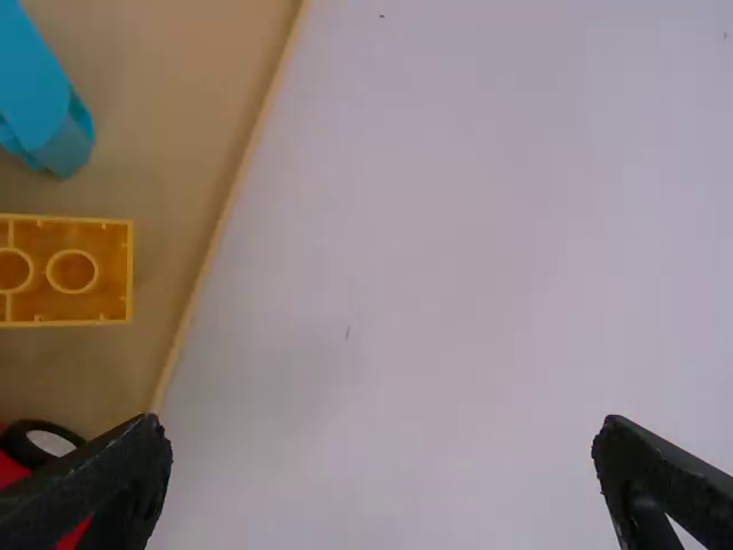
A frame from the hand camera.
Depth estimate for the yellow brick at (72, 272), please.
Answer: 132 mm
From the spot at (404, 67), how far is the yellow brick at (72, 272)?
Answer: 156 mm
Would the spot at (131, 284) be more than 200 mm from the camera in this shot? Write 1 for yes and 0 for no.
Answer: 0
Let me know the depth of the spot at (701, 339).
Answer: 265 mm
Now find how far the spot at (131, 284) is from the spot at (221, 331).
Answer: 42 mm
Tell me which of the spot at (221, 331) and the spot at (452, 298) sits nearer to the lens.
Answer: the spot at (221, 331)
